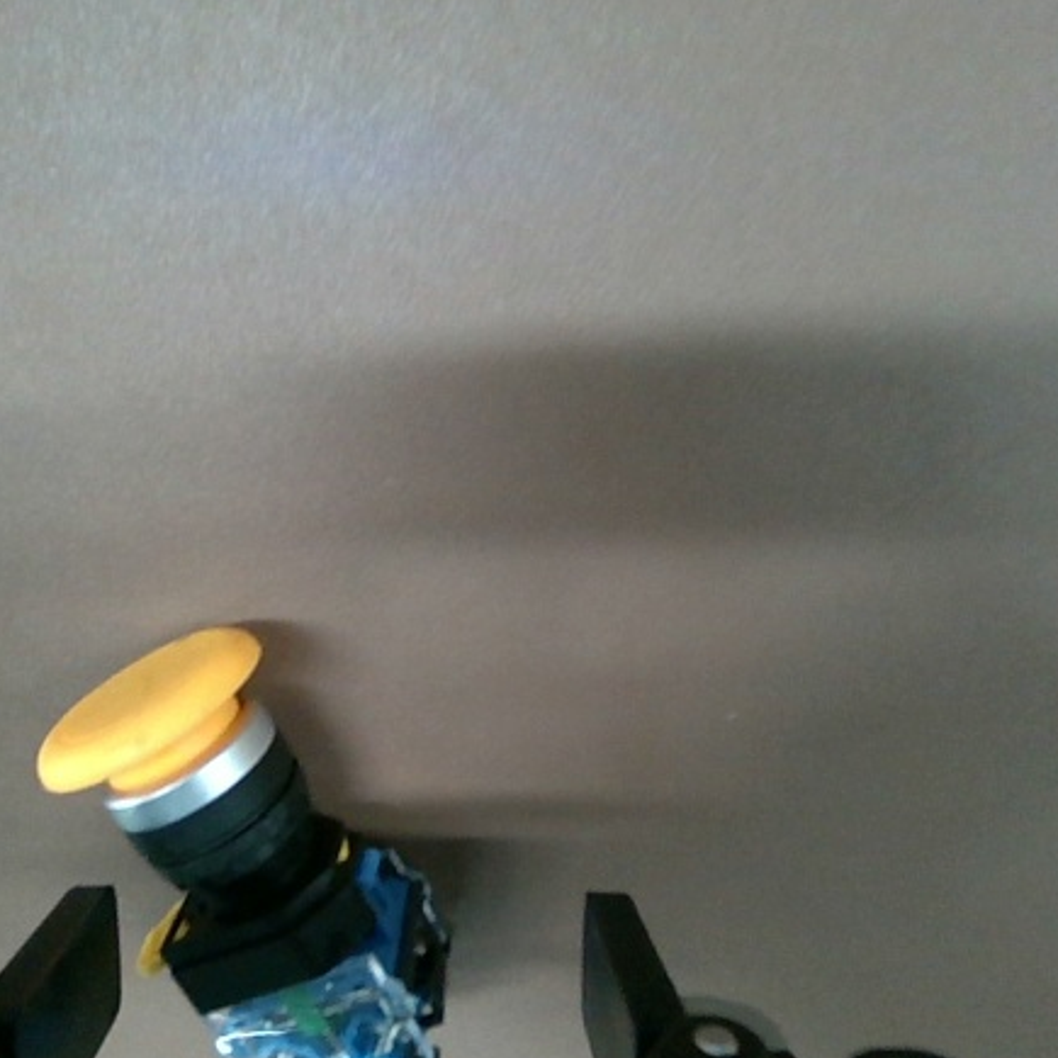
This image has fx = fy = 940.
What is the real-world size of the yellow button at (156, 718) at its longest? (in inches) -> 1.5
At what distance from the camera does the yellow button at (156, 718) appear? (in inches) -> 5.6
